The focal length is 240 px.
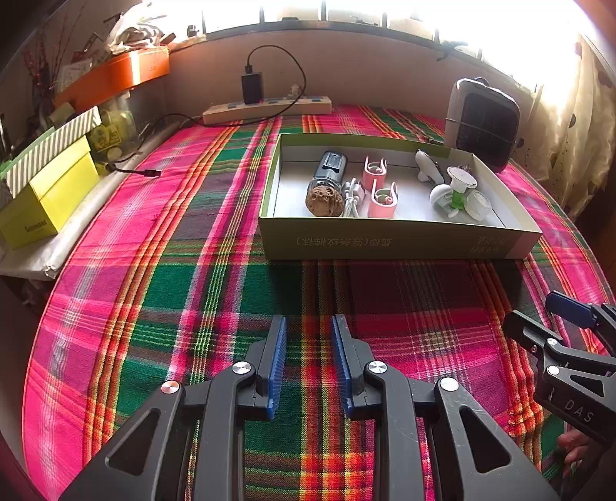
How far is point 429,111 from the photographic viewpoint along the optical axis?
0.467 meters

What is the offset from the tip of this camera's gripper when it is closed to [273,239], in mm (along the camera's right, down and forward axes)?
(-21, -48, 12)

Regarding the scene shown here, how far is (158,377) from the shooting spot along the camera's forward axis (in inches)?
4.14

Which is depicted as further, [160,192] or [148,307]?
[160,192]

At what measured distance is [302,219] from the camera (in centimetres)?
13.0

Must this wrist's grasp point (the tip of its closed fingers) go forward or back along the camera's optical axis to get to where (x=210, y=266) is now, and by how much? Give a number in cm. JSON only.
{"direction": "forward", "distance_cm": 2.7}

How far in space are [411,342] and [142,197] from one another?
0.300 meters

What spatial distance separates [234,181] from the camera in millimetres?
230

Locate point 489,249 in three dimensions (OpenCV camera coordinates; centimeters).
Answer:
(14.4, -1.0, 14.8)

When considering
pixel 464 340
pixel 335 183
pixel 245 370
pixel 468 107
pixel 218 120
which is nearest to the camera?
pixel 245 370

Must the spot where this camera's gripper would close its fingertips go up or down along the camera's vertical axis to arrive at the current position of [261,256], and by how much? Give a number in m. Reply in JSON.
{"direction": "up", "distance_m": 0.038}

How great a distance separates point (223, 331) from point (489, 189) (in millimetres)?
297

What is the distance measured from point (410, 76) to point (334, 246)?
0.555m

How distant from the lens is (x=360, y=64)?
395mm

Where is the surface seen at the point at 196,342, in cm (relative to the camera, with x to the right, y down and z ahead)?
(-6.5, 4.7, 12.2)

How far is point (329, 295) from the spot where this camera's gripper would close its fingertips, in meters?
0.023

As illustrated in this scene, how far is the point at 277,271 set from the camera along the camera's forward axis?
154 mm

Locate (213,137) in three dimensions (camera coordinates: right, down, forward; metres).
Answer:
(-0.155, -0.205, 0.329)

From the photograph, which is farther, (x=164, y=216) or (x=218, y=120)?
(x=218, y=120)

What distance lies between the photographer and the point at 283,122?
14.24 inches

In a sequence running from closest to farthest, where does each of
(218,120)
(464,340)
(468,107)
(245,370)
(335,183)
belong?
(245,370) → (464,340) → (335,183) → (468,107) → (218,120)

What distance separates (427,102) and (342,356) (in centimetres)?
64.3

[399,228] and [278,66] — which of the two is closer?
[399,228]

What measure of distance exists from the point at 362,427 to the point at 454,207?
0.684 ft

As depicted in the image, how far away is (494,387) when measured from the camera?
9.6cm

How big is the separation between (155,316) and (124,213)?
15.8 centimetres

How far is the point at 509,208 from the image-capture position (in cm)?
17.7
